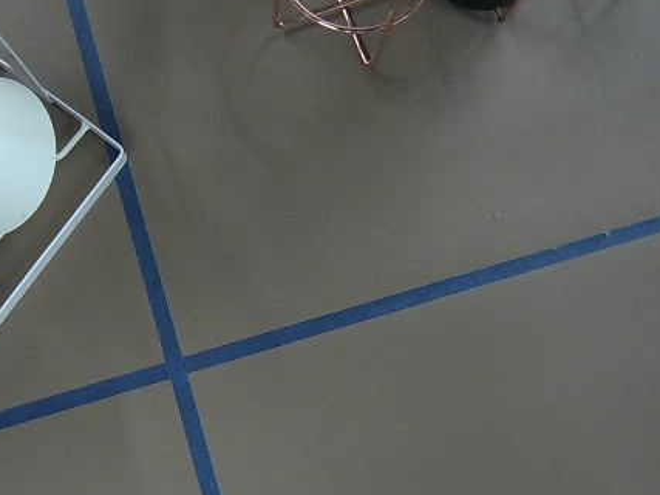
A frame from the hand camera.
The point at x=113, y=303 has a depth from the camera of 41 cm.
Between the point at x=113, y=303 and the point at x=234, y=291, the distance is 7 cm.
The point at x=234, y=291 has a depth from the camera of 42 cm.
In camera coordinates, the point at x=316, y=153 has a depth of 44 cm.
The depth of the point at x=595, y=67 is 47 cm.
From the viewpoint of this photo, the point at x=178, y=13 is 44 cm away.
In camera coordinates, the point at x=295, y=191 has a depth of 44 cm.
